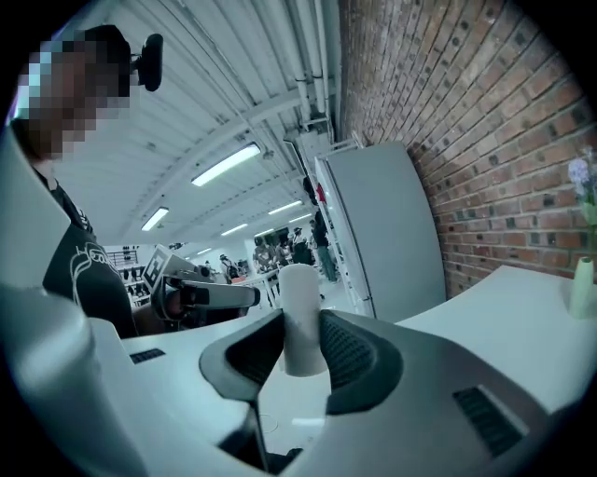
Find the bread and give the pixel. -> No bread in view, so I can't say.
